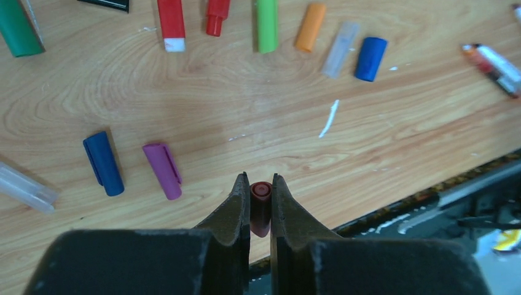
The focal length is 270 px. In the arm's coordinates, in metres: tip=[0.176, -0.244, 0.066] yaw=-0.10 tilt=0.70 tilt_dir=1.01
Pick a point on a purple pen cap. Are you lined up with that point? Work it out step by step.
Purple pen cap: at (156, 150)
Spot straight below the gripper: (237, 154)
Error right in the picture ≈ -0.056 m
Error up in the picture ≈ 0.009 m
Picture right, in the arm's axes = (cos(yaw), sin(yaw)) = (cos(-0.10), sin(-0.10)) = (0.995, -0.100)
Picture up, in the arm's axes = (-sin(yaw), cos(yaw)) = (0.100, 0.995)
Move = error right × picture right + error up × picture up = -0.056 × (0.995, -0.100) + 0.009 × (0.100, 0.995) = (-0.055, 0.015) m
Goal = tip + move = (0.176, -0.244) + (-0.055, 0.015) = (0.121, -0.229) m
Length of the move = √((-0.055)² + 0.015²) = 0.057 m
Lined up (within 0.02 m)? 0.057 ≥ 0.02, so no
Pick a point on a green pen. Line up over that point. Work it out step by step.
Green pen: at (272, 21)
Spot straight below the gripper: (237, 154)
Error right in the picture ≈ 0.020 m
Error up in the picture ≈ 0.090 m
Picture right, in the arm's axes = (cos(yaw), sin(yaw)) = (cos(-0.10), sin(-0.10)) = (0.995, -0.100)
Picture up, in the arm's axes = (-sin(yaw), cos(yaw)) = (0.100, 0.995)
Move = error right × picture right + error up × picture up = 0.020 × (0.995, -0.100) + 0.090 × (0.100, 0.995) = (0.029, 0.088) m
Goal = tip + move = (0.176, -0.244) + (0.029, 0.088) = (0.205, -0.156) m
Length of the move = √(0.029² + 0.088²) = 0.093 m
Lined up already (within 0.02 m)? 0.093 ≥ 0.02, so no
